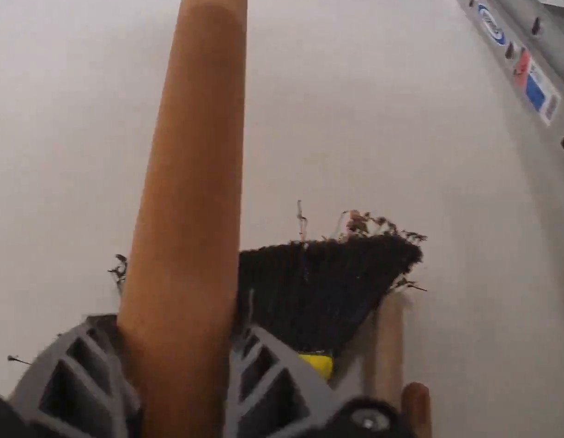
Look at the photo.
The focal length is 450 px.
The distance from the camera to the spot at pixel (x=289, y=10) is 113.5 cm.
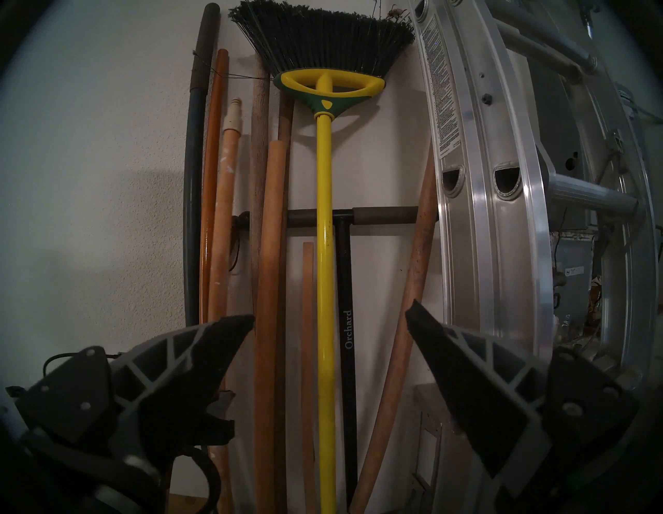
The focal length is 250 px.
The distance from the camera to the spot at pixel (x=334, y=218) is 46.8 cm.
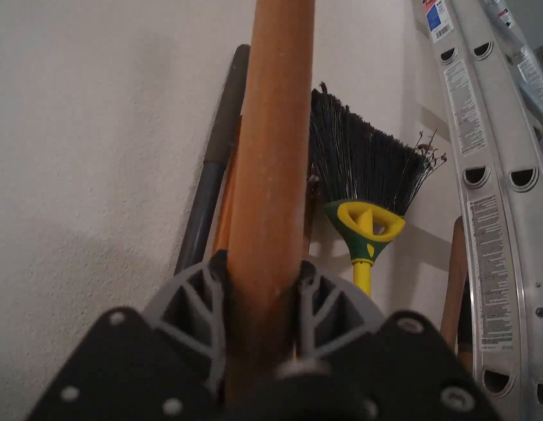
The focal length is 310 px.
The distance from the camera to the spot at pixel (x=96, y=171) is 39.3 cm.
